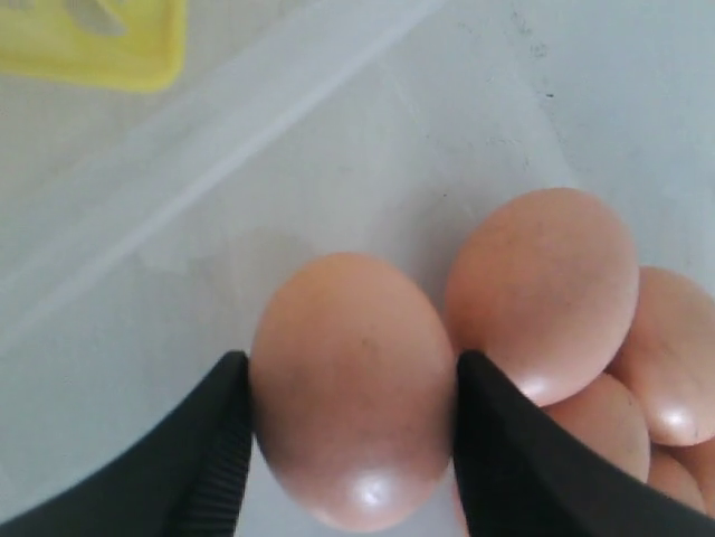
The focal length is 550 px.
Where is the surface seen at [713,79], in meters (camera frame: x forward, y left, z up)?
(0.210, -0.135, 0.063)

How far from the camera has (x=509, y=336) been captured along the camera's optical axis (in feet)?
0.403

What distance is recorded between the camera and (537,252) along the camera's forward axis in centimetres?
12.7

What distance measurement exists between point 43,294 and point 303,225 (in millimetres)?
58

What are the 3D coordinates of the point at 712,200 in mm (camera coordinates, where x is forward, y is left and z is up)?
(216, -138, 18)

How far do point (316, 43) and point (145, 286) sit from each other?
7.0 cm

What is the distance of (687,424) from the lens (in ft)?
0.474

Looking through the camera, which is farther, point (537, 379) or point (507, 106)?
point (507, 106)

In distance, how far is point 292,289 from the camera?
0.357ft

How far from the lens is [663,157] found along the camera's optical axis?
20.0 centimetres

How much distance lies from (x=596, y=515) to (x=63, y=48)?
12.6 centimetres

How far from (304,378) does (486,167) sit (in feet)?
0.304

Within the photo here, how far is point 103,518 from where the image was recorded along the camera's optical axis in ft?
0.206

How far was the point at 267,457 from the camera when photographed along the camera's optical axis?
10.5 centimetres

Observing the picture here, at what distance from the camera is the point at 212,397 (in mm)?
94

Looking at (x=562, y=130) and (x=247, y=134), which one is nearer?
(x=247, y=134)

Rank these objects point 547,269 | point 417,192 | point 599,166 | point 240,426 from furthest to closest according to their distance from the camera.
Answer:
point 599,166 > point 417,192 > point 547,269 > point 240,426
